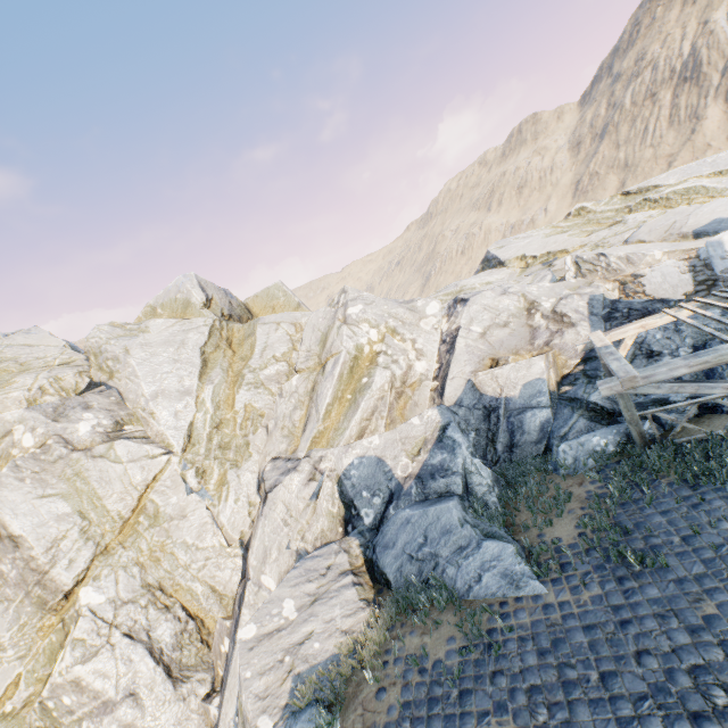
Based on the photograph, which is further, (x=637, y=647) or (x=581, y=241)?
(x=581, y=241)

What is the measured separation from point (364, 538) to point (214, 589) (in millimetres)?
7655

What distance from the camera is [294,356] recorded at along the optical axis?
60.8 ft

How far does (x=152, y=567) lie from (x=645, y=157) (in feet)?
233

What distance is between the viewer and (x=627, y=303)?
1223 centimetres

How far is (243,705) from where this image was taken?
261 inches

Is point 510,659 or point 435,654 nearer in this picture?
point 510,659

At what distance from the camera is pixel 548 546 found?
24.0 feet

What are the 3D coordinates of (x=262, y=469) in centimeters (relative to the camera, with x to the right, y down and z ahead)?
(-416, 430, 1489)

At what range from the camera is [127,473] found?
14.7 meters

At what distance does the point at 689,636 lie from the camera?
4.84 metres

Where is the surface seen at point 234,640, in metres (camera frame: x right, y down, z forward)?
(-4.05, 8.69, 11.41)

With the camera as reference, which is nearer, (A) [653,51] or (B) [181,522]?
(B) [181,522]

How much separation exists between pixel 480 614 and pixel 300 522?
22.0ft

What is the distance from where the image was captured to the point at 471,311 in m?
14.5

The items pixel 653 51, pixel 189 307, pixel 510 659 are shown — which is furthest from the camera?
pixel 653 51

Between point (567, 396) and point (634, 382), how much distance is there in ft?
19.2

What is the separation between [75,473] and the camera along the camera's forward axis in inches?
579

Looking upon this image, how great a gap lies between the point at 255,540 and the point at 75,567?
7127mm

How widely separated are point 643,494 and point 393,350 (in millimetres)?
8636

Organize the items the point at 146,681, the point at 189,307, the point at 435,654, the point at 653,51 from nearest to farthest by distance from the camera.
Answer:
the point at 435,654 < the point at 146,681 < the point at 189,307 < the point at 653,51

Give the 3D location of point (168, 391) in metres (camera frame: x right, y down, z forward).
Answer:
(-8.78, 1.25, 16.39)

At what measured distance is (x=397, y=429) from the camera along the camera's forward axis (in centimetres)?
1168
